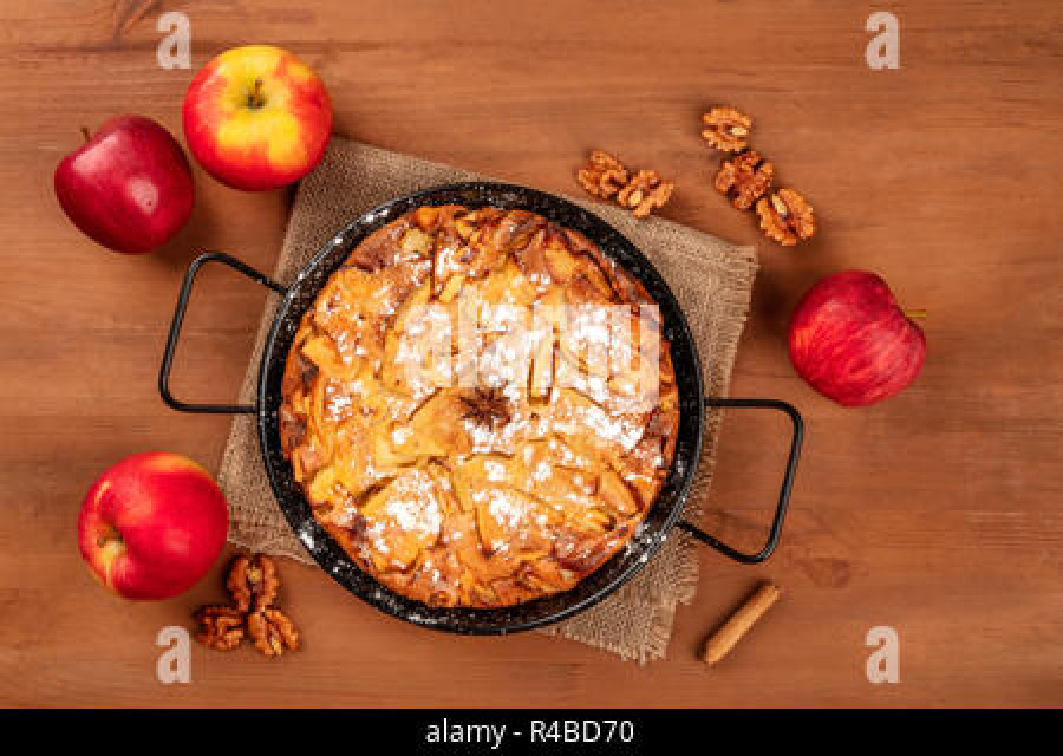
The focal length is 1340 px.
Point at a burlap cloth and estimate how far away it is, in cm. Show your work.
Location: (683, 270)
Edges: (277, 270), (712, 468)
Size in the image = sqrt((712 - 277)^2 + (468 - 270)^2) = 478 px
Physical size: about 26.7 cm
Depth = focal length * physical size / size in the image = 1340 * 26.7 / 478 = 74.8 cm
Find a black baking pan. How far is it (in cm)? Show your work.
Location: (612, 565)
Edges: (173, 324), (783, 504)
Size in the image = sqrt((783 - 173)^2 + (504 - 324)^2) = 636 px
Physical size: about 33.1 cm
Depth = focal length * physical size / size in the image = 1340 * 33.1 / 636 = 69.7 cm
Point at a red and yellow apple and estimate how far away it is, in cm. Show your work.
Location: (258, 116)
Edges: (185, 98), (327, 135)
Size in the image = sqrt((327 - 185)^2 + (135 - 98)^2) = 147 px
Physical size: about 7.7 cm
Depth = focal length * physical size / size in the image = 1340 * 7.7 / 147 = 70.2 cm
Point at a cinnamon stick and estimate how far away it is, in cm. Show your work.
Location: (740, 624)
Edges: (705, 662), (775, 587)
Size in the image = sqrt((775 - 705)^2 + (662 - 587)^2) = 103 px
Physical size: about 5.8 cm
Depth = focal length * physical size / size in the image = 1340 * 5.8 / 103 = 75.5 cm
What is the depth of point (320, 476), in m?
0.686
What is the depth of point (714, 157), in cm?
76.0
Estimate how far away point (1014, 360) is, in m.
0.759
